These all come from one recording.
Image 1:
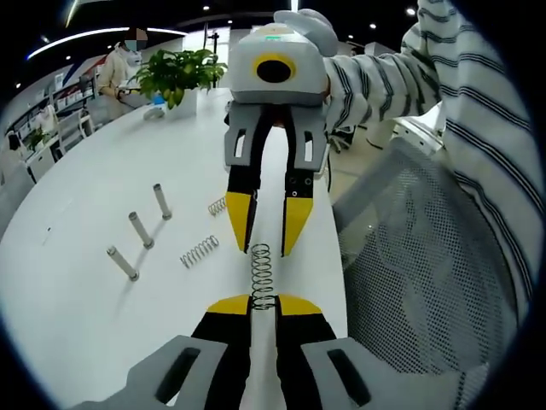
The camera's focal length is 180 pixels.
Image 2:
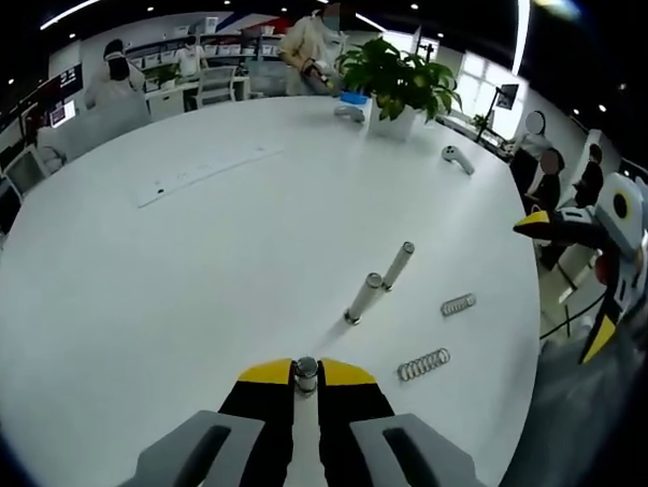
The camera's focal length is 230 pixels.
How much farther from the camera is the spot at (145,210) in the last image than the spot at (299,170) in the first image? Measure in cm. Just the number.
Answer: 11.8
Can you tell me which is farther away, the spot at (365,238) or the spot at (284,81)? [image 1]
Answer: spot at (365,238)
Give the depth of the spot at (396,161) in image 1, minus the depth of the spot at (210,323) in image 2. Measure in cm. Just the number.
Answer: 3.9
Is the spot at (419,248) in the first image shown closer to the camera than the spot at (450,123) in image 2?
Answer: Yes.
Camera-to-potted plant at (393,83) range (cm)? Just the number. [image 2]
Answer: 49.6
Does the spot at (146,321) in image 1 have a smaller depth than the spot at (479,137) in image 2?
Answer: Yes.
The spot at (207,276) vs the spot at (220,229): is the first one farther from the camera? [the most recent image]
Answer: No.
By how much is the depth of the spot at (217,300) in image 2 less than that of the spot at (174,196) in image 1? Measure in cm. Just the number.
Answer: 9.7
